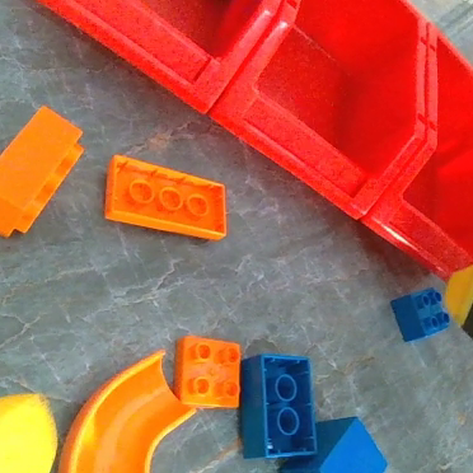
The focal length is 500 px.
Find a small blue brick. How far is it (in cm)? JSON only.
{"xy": [421, 313], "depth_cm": 35.0}
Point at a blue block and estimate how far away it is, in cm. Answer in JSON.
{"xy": [276, 404], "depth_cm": 25.1}
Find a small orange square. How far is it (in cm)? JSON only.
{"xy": [206, 371], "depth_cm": 24.1}
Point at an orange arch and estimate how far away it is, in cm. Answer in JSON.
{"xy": [117, 460], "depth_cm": 19.6}
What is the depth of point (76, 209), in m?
0.239
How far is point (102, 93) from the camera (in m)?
0.272
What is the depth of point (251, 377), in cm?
25.0
